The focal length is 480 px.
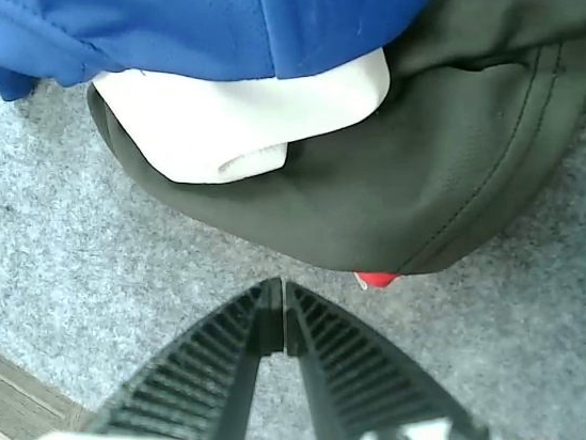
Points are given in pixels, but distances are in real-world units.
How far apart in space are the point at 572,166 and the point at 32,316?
0.868 ft

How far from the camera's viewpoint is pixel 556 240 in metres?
0.17

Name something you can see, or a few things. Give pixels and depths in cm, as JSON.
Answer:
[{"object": "blue shirt", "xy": [181, 5], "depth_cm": 11.7}, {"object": "white shirt", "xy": [237, 114], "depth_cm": 14.8}]

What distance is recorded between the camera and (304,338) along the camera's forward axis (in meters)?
0.11

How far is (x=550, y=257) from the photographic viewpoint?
0.17 meters

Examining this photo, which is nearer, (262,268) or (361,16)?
(361,16)

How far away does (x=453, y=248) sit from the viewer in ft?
0.51

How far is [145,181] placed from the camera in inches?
6.99

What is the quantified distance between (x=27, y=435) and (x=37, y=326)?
120.1 cm

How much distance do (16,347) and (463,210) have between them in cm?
24.5

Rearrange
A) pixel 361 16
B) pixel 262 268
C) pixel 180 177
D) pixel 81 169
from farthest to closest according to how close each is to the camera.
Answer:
pixel 81 169 > pixel 262 268 > pixel 180 177 > pixel 361 16

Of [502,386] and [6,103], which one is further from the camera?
[6,103]

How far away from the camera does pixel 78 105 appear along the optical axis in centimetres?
24.4

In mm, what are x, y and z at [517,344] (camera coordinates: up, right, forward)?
(-46, 83, 177)

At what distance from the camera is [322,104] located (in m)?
0.15

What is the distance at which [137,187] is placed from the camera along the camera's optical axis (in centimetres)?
23.4

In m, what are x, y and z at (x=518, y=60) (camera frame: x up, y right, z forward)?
(0.053, 0.076, 0.159)

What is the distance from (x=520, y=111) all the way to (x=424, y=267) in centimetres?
5.8
